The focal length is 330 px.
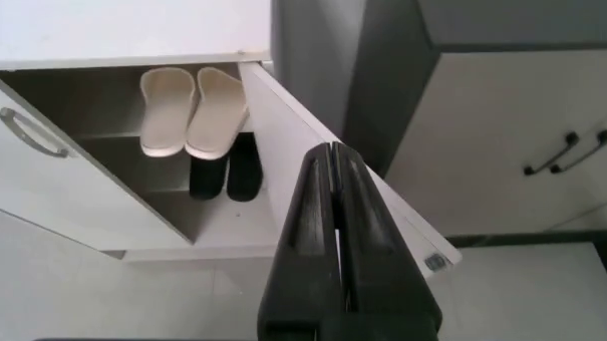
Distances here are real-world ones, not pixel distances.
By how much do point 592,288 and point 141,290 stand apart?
61.33 inches

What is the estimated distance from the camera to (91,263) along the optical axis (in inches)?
43.86

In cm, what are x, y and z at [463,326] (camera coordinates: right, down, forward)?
(52.5, 51.6, 105.5)

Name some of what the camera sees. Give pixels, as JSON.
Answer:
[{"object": "door", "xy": [284, 116]}]

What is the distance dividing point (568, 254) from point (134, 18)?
1474mm

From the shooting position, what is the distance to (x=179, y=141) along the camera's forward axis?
531mm

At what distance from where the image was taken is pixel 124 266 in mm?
1115

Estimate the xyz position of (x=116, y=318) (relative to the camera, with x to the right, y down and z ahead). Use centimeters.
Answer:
(-61.1, 48.4, 105.5)

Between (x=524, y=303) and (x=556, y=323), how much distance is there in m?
0.12

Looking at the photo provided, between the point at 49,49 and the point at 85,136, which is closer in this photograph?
the point at 49,49

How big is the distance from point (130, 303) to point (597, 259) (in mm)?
1644

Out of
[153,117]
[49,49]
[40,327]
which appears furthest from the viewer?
[40,327]

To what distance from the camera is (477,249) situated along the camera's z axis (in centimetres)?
115.1

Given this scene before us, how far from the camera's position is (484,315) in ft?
3.51

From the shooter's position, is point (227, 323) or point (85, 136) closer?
point (85, 136)

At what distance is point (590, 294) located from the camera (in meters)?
1.10

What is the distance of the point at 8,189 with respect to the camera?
0.58 metres

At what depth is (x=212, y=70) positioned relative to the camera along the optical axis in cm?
53.6
